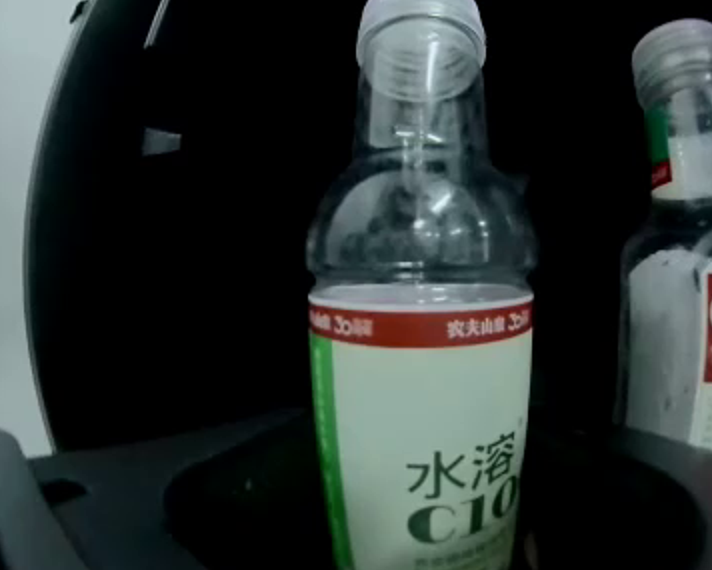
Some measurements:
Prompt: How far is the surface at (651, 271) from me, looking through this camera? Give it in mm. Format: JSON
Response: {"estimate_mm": 63}

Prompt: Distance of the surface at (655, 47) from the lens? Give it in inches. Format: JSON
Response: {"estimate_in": 2.1}

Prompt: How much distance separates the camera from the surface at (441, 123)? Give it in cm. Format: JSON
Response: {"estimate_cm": 6.5}

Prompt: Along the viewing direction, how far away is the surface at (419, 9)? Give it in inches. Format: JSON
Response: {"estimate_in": 2.5}

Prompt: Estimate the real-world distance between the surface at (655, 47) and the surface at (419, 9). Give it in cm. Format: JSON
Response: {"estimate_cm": 8.4}

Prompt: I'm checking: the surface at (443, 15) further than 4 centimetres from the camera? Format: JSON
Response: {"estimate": true}

